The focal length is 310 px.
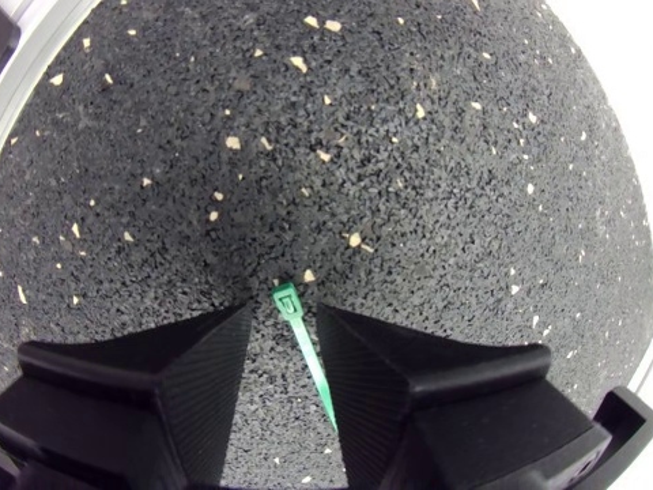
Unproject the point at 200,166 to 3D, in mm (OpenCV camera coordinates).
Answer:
(-45, -28, 102)

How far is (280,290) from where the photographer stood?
11.1 cm

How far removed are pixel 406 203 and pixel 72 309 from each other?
0.151 meters

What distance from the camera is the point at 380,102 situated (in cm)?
10.9

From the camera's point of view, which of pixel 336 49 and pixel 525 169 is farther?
pixel 525 169

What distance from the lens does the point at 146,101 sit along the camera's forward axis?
3.67 inches

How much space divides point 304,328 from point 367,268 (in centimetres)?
3.4

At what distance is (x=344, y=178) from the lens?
4.40 inches

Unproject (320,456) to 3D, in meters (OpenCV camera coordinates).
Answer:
(0.000, 0.112, 0.136)

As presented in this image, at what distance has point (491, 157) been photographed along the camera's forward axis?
121 millimetres

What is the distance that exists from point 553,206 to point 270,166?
145 millimetres

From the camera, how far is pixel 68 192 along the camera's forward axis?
93mm

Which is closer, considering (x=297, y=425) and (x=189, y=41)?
(x=189, y=41)

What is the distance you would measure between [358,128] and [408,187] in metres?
0.030

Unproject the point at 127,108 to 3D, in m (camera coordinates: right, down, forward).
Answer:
(-0.075, -0.053, 0.092)

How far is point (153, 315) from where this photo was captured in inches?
4.28

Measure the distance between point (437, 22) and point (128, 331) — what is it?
0.192m

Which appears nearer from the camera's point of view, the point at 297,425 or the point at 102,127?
the point at 102,127

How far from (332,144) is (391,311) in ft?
0.229

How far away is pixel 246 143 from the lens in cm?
10.3

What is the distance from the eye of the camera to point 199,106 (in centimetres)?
9.8
